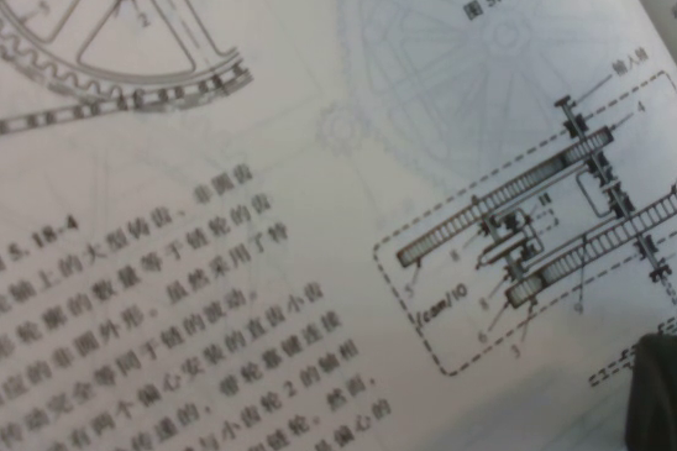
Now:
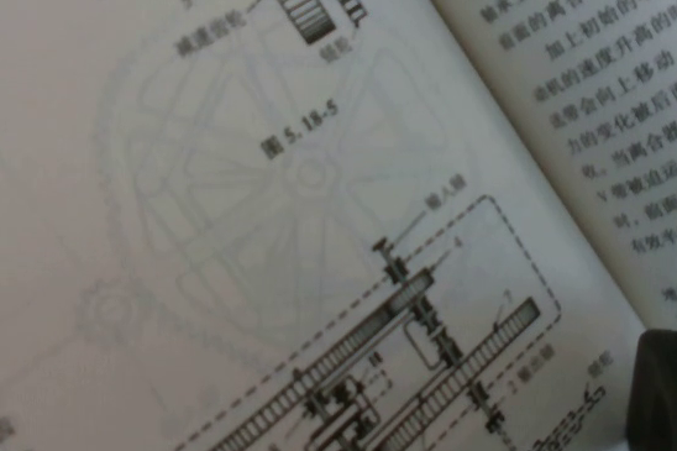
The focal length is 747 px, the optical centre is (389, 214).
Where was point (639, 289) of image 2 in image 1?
out of view
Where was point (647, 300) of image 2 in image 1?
out of view
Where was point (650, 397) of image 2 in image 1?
on the gripper
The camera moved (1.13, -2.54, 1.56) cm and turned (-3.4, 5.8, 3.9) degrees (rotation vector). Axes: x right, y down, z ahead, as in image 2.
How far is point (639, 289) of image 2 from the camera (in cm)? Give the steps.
Match in image 1: out of view, so can't triangulate
Estimated depth ≈ 11.0 cm
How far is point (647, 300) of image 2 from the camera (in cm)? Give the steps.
Match in image 1: out of view, so can't triangulate
Estimated depth ≈ 11.1 cm
